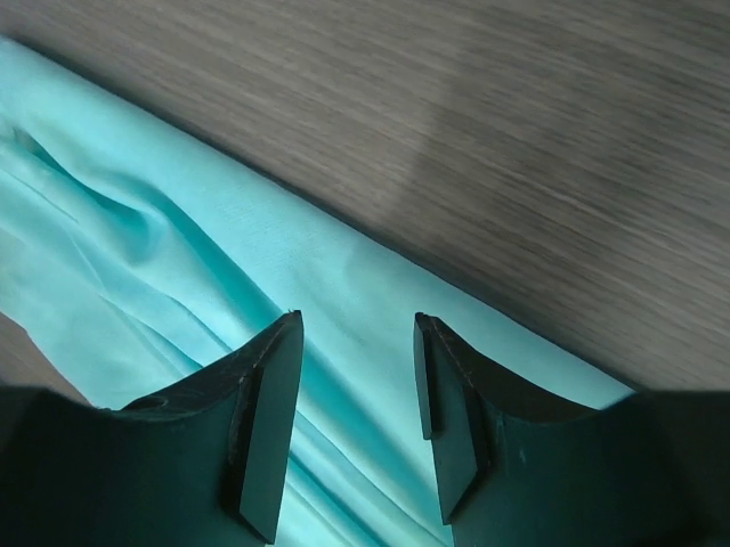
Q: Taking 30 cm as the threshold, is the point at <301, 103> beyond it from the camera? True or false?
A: False.
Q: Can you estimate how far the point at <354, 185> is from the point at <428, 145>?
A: 3.4 cm.
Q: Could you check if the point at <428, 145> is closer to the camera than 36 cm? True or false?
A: True.
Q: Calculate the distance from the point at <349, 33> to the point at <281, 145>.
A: 5.2 cm.
